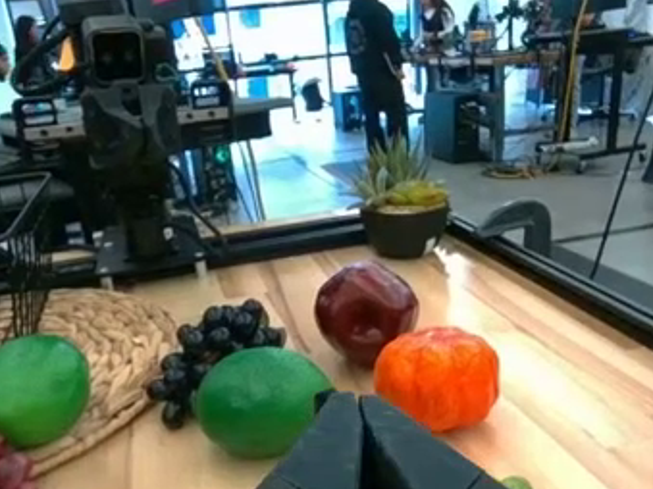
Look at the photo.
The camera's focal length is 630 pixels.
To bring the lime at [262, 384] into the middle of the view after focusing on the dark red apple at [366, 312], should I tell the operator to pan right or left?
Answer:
Left.
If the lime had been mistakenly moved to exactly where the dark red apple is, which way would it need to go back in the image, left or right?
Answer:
Left.
